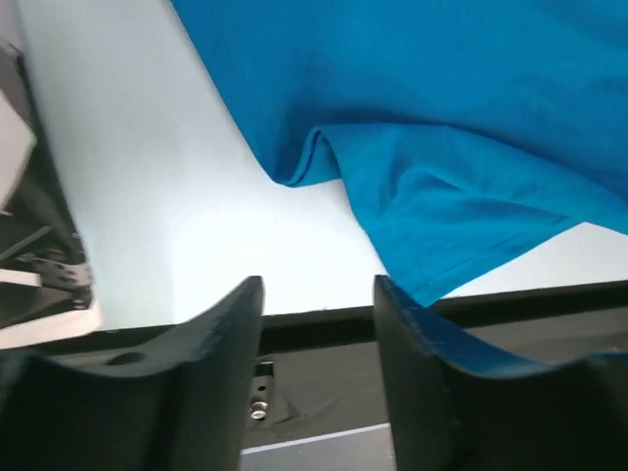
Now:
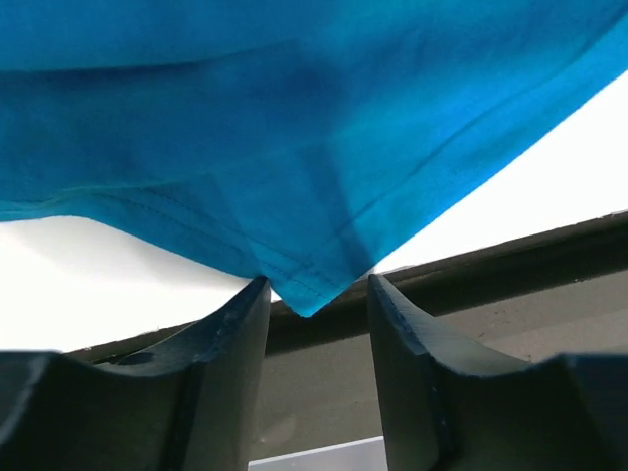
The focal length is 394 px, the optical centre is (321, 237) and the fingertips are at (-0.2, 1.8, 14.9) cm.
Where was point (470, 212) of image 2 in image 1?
[508, 271]
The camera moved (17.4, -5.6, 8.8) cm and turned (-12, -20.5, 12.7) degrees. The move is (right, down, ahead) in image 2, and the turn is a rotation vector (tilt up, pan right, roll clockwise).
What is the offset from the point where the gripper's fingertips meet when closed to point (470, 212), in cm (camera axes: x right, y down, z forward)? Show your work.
In image 1: (508, 271)
Lens distortion: small
Without the rotation = (508, 271) rotated by (12, 20.5, -12.7) degrees = (726, 111)
Parallax in x = 726 − 470 = 256 px
Pixels from centre = 726 − 321 = 405 px
Depth = (focal length × move right − pixels from centre × move ahead) ÷ parallax = (394 × 17.4 − 405 × 8.8) ÷ 256 = (6855.6 − 3564) ÷ 256 = 3291.6 ÷ 256 = 12.9 cm
Right of the camera = (x − centre x) × depth ÷ focal length = (470 − 321) × 12.9 ÷ 394 = 4.9 cm
Down from the camera = (y − centre y) × depth ÷ focal length = (212 − 237) × 12.9 ÷ 394 = -0.8 cm
From the fingertips = (right, down, depth) − fingertips = (4.9, -0.8, 12.9) − (-0.2, 1.8, 14.9) = (5.1, -2.6, -2.0) cm
Would closing now pinch that exact spot? no
